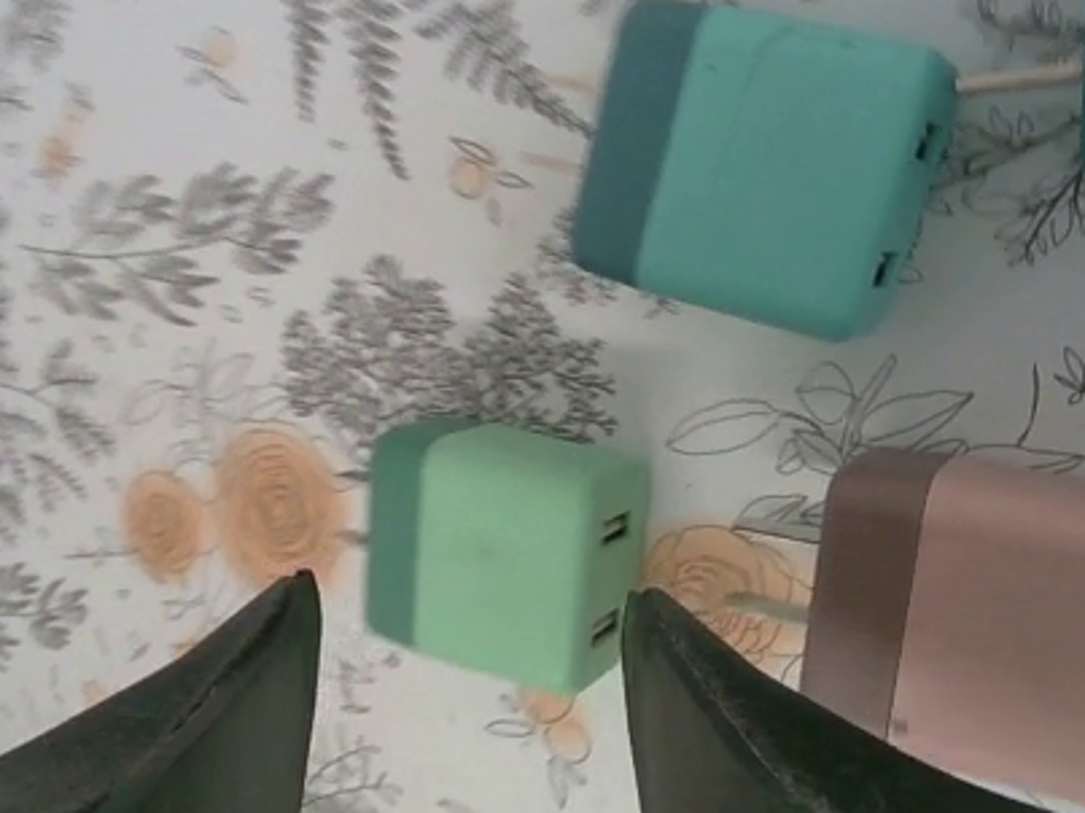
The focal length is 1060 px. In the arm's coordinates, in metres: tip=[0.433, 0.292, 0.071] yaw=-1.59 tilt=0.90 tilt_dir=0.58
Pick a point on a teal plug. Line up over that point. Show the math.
Teal plug: pixel (504, 528)
Spot straight below the gripper: (578, 564)
Error right in the picture: about -0.013 m
Error up in the picture: about 0.005 m
Picture right, in the arm's axes = (cos(yaw), sin(yaw)) = (cos(-1.59), sin(-1.59)) = (-0.019, -1.000)
Picture up, in the arm's axes = (-sin(yaw), cos(yaw)) = (1.000, -0.019)
Move = error right * picture right + error up * picture up = -0.013 * (-0.019, -1.000) + 0.005 * (1.000, -0.019) = (0.005, 0.013) m
Goal = tip + move = (0.433, 0.292) + (0.005, 0.013) = (0.438, 0.305) m
Distance to move = sqrt(0.005^2 + 0.013^2) = 0.014 m
Lined up to begin with (within 0.02 m)? 0.014 < 0.02, so yes
